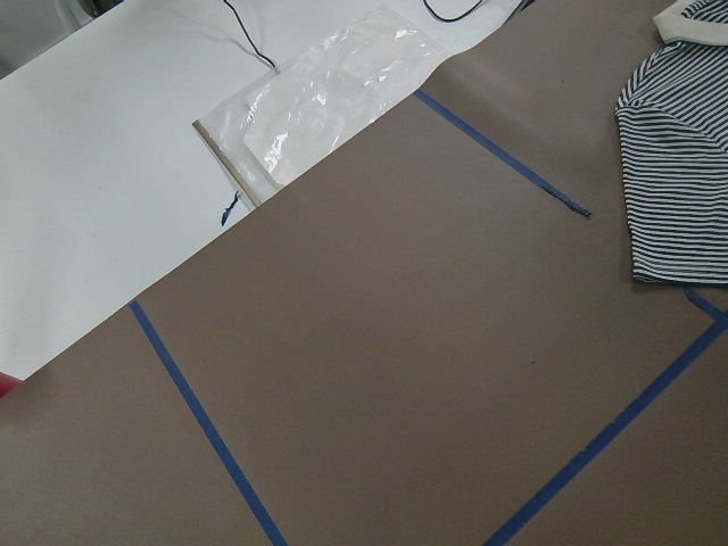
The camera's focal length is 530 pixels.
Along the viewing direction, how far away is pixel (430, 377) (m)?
0.473 m

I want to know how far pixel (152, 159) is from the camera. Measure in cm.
80.3 cm

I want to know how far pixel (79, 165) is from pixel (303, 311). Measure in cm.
53.1 cm

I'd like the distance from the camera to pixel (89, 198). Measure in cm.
79.0 cm

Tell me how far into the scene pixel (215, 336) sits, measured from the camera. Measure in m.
0.532 m

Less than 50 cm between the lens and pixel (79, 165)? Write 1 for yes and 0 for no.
0

